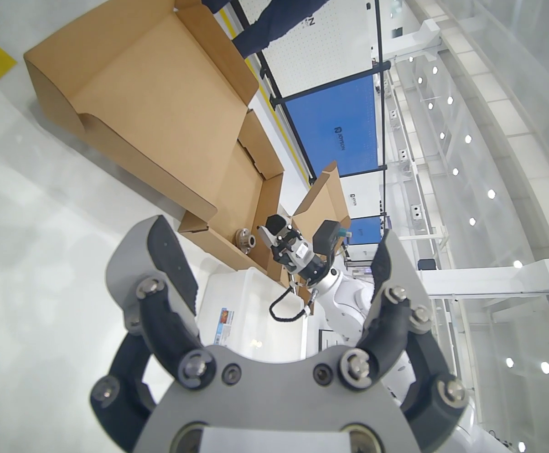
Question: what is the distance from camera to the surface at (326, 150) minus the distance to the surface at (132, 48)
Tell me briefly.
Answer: Relative to the surface at (132, 48), the surface at (326, 150) is further back by 267.4 centimeters.

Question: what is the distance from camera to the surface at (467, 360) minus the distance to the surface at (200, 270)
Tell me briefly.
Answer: Relative to the surface at (200, 270), the surface at (467, 360) is further back by 475.7 centimeters.

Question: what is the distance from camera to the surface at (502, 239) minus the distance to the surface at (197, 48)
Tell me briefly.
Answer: Relative to the surface at (197, 48), the surface at (502, 239) is further back by 354.9 centimeters.

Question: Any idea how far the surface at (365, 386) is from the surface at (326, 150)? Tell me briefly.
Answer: Measured point to point, the surface at (365, 386) and the surface at (326, 150) are 316.4 centimeters apart.

